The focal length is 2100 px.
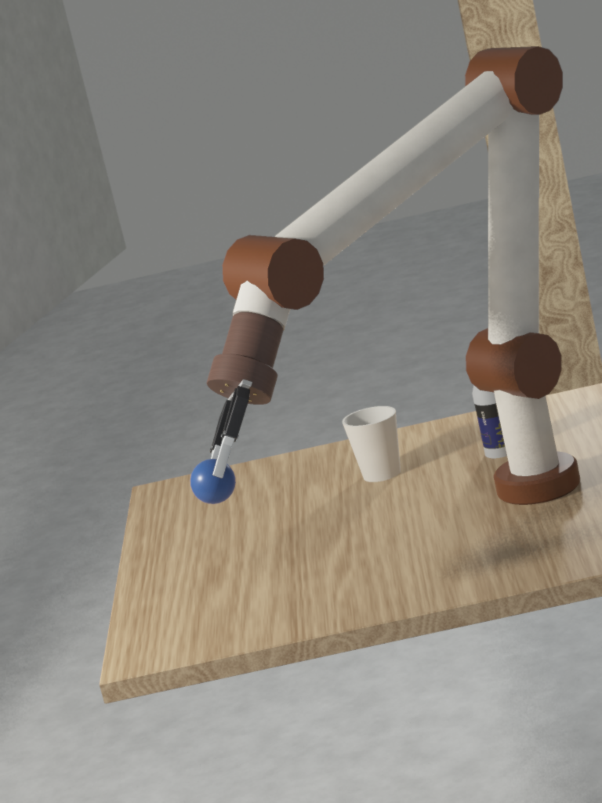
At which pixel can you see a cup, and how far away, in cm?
(375, 441), 312.5 cm

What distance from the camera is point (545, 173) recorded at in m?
4.67

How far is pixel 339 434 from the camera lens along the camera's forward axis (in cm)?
543.3

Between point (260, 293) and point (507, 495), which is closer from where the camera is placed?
point (260, 293)

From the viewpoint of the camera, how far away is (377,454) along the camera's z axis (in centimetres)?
313.4

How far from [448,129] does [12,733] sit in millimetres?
1857

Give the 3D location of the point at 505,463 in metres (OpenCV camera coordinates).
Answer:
(0.292, 0.088, 3.005)

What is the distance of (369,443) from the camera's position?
3126 millimetres

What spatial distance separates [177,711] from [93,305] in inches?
137.42

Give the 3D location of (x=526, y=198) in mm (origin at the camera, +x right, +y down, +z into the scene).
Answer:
(306, -277, 2856)

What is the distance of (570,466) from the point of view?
2.93 metres

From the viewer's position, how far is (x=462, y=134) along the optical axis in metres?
2.79

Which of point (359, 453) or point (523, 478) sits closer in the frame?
point (523, 478)

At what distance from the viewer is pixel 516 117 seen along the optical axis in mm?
2838

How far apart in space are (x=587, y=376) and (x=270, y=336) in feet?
7.44

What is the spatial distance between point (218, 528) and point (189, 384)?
3.08 m

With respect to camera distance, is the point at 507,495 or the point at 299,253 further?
the point at 507,495

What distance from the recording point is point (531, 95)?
282.1cm
